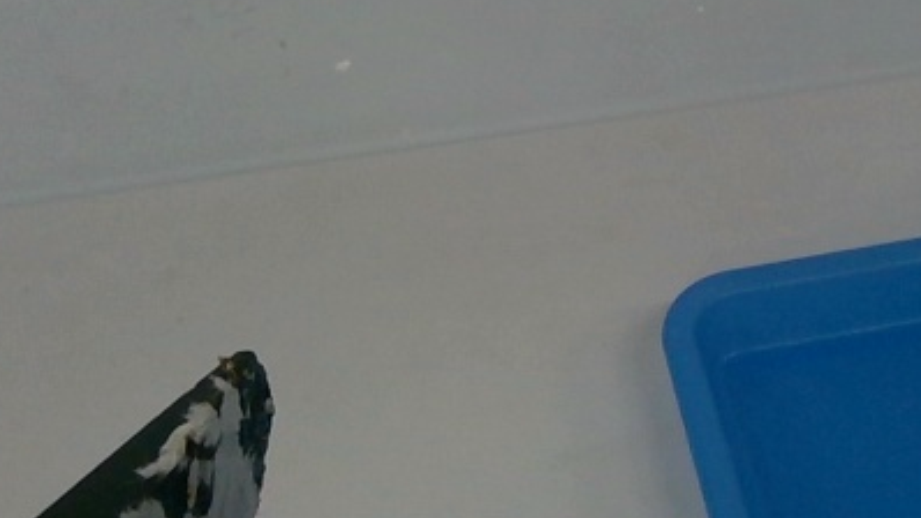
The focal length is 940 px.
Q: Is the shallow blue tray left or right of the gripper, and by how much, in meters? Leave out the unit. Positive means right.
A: +0.106
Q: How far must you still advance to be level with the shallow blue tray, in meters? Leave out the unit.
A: 0.212
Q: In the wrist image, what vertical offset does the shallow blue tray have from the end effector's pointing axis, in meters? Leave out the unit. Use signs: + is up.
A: -0.201
